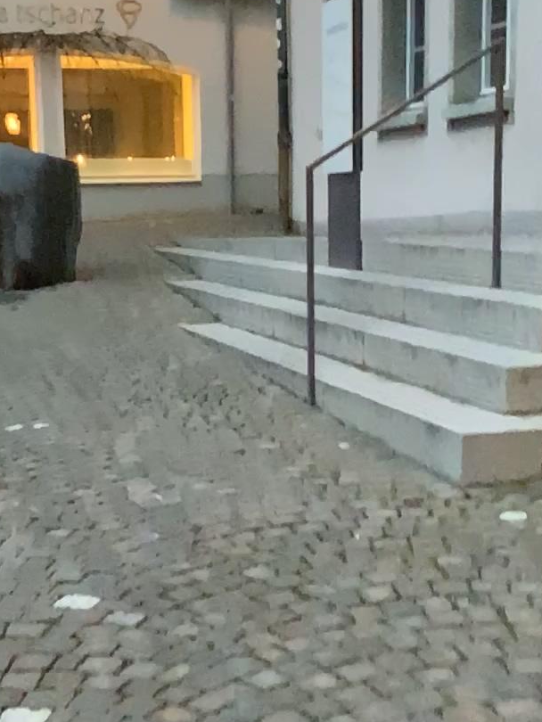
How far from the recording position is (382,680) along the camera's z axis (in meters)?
3.18

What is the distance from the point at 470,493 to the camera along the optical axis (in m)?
4.64

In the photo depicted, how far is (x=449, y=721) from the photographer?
296cm

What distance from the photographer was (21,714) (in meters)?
3.03

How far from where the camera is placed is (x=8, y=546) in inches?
165

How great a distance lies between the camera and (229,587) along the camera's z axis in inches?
150

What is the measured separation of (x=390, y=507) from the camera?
14.8ft
